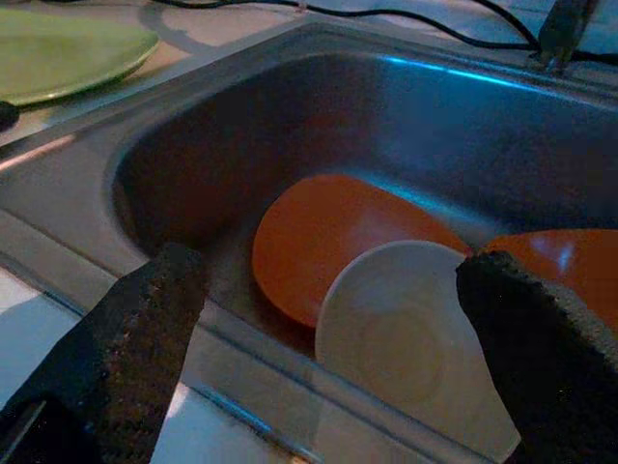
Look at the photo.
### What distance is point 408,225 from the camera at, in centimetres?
41.6 centimetres

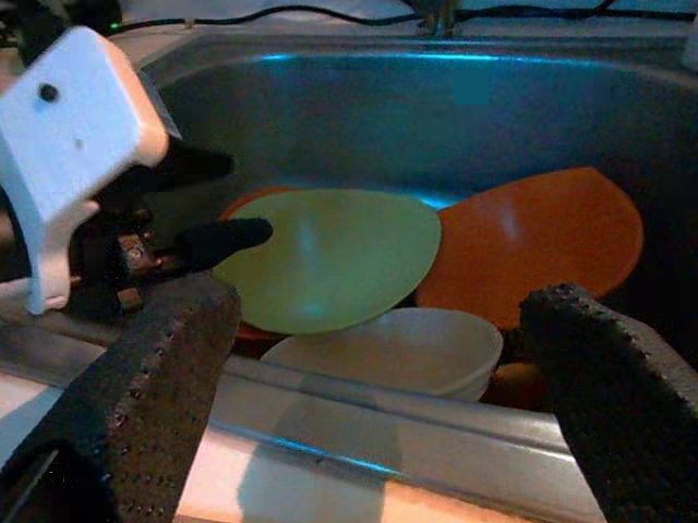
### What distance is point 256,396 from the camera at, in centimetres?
14.8 centimetres

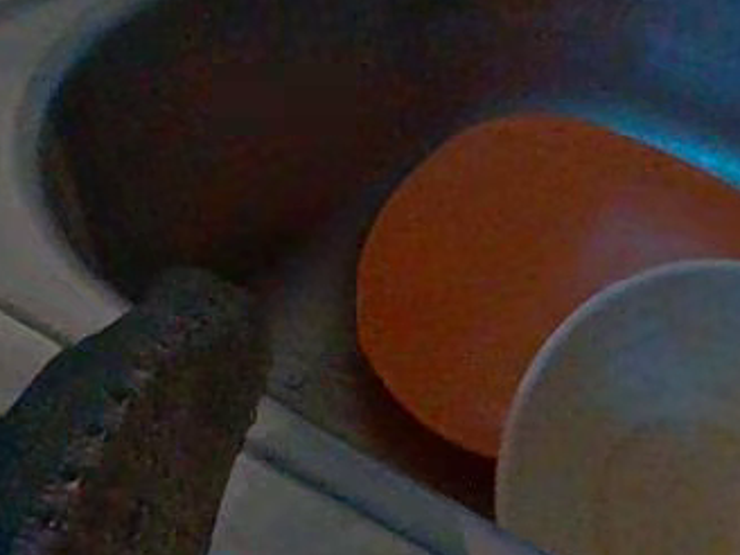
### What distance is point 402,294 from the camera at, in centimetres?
39.4 centimetres

